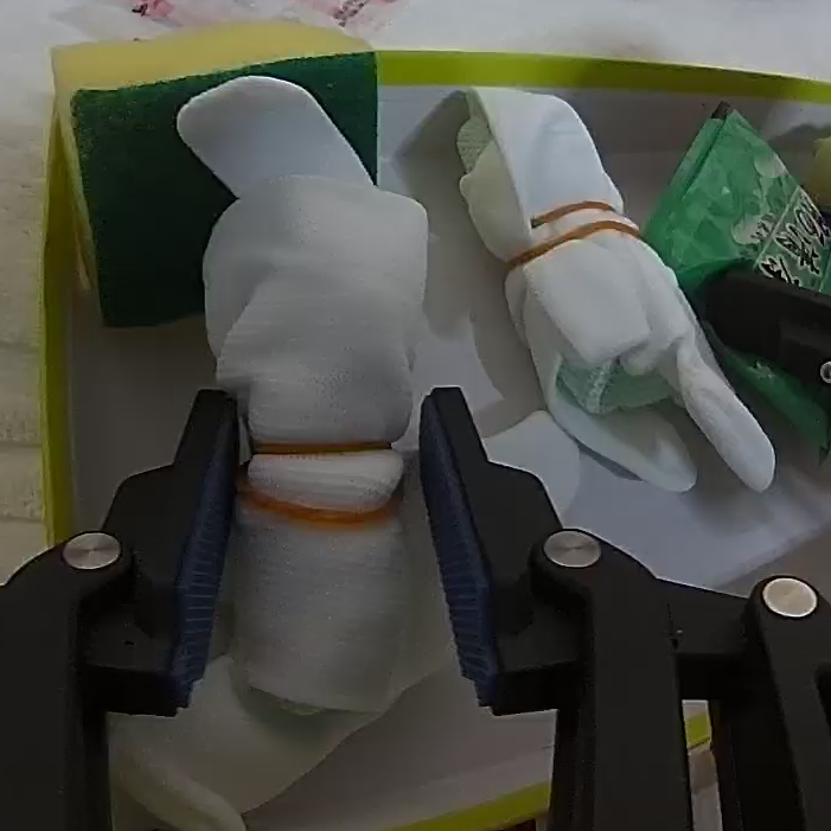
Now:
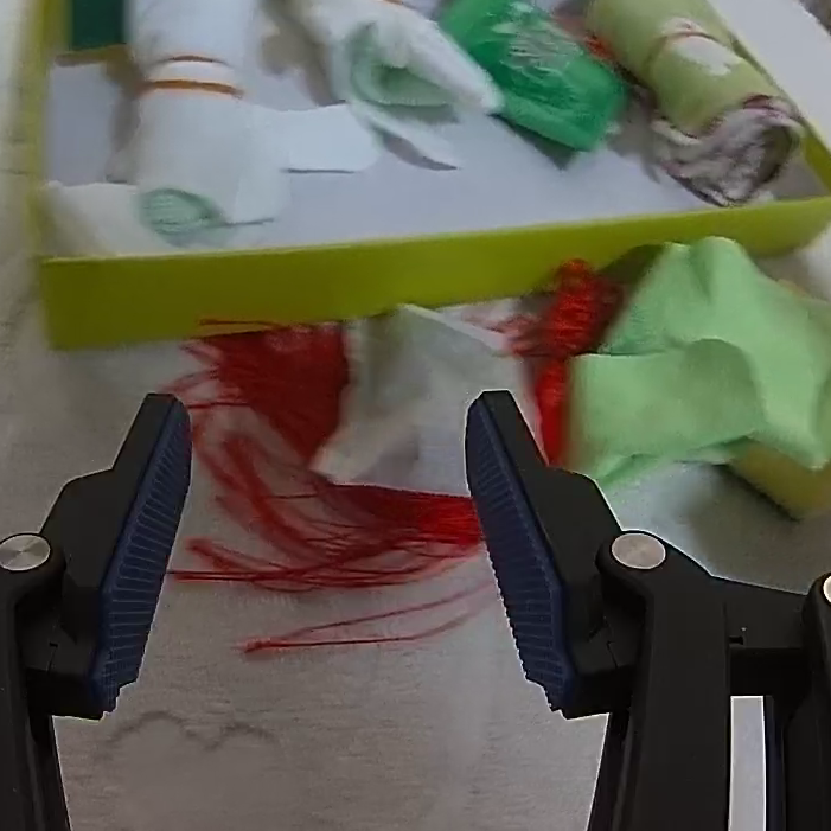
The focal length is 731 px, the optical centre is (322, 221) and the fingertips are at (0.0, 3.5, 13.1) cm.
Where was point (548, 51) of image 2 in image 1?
[802, 259]
